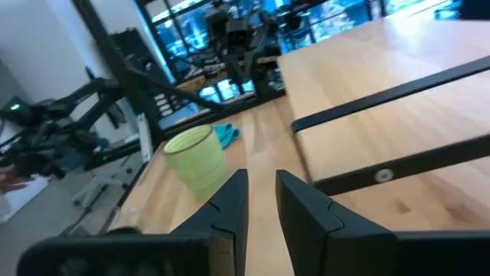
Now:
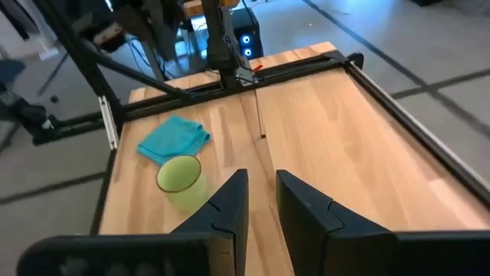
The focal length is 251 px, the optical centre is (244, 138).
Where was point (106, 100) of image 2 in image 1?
[144, 117]
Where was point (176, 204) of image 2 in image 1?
[184, 177]
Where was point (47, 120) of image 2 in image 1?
[98, 146]
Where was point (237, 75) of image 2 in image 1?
[270, 84]
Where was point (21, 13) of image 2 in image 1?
[116, 109]
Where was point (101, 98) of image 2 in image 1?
[140, 116]
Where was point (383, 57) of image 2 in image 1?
hidden
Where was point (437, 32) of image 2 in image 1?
out of view
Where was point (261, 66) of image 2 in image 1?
hidden
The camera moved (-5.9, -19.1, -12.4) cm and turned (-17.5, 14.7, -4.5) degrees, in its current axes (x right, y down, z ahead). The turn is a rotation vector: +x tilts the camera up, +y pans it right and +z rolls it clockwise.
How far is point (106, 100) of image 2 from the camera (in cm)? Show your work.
In image 1: (144, 117)
Lens distortion: small
Corrected for the turn = (144, 117) rotated by (17.5, -14.7, 4.5) degrees = (50, 11)
Shift in y = 11 - 100 = -89 px
Pixels from centre = 11 - 138 = -127 px
Depth = (focal length * move down - pixels from centre * move ahead) / shift = (251 * (-19.1) - (-127) * (-12.4)) / (-89) = (-4794.1 - 1574.8) / (-89) = -6368.9 / (-89) = 71.6 cm
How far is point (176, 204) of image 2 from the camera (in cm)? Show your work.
In image 1: (184, 177)
Lens distortion: small
Corrected for the turn = (184, 177) rotated by (17.5, -14.7, 4.5) degrees = (109, 91)
Shift in y = 91 - 204 = -113 px
Pixels from centre = 91 - 138 = -47 px
Depth = (focal length * move down - pixels from centre * move ahead) / shift = (251 * (-19.1) - (-47) * (-12.4)) / (-113) = (-4794.1 - 582.8) / (-113) = -5376.9 / (-113) = 47.6 cm
